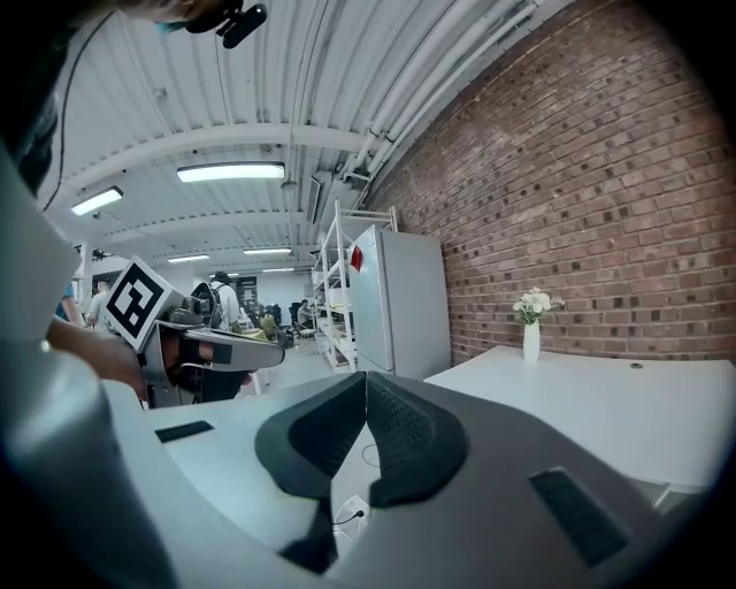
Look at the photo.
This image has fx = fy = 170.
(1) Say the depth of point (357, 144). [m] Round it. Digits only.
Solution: 1.6
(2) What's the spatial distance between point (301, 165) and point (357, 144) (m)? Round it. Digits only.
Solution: 0.9
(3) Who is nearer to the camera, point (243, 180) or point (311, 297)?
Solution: point (243, 180)
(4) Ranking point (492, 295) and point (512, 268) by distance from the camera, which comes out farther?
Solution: point (492, 295)
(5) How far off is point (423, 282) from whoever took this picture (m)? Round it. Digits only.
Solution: 1.1
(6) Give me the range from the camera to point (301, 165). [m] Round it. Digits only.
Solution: 2.0
